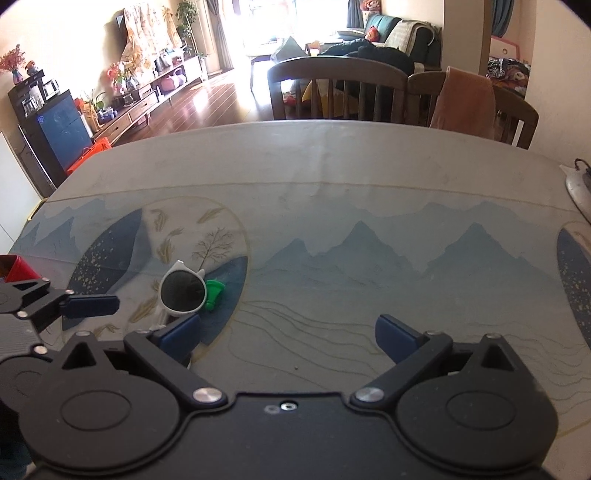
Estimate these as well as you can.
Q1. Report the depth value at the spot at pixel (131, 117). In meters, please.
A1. 2.296 meters

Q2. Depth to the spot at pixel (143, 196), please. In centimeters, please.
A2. 35.6 centimeters

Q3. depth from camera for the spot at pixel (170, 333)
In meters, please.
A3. 0.096 meters

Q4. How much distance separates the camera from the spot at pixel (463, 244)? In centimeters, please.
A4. 24.0 centimeters

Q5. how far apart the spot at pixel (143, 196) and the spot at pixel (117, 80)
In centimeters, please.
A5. 310.5 centimeters

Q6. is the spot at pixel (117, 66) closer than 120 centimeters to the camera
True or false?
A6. False

